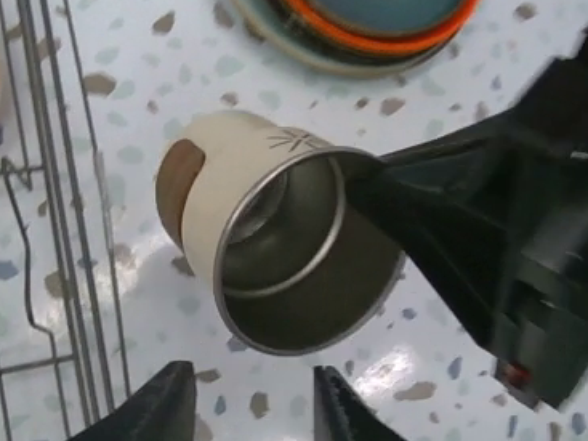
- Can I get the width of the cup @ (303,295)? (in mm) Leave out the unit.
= 72
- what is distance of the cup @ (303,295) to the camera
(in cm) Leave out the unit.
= 25.0
